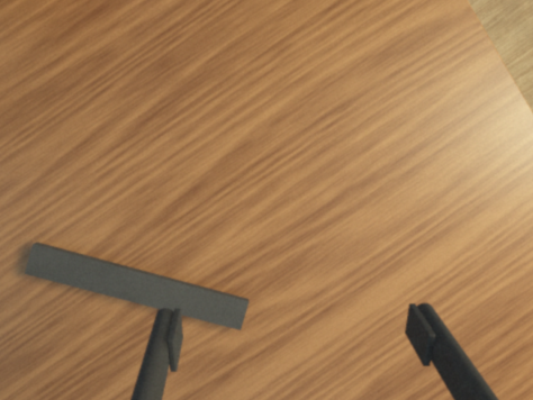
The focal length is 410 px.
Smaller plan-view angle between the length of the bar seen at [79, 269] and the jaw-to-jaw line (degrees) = 18
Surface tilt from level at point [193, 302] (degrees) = 0
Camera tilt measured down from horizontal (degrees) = 82
